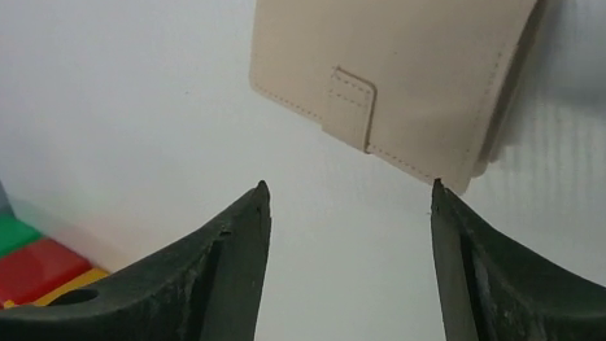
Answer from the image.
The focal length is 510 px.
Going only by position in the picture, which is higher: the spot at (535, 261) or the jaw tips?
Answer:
the jaw tips
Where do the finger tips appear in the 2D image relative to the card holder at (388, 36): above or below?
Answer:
below
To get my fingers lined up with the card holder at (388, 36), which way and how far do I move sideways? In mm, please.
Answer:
13 mm right
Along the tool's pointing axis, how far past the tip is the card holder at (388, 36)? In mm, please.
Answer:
58 mm
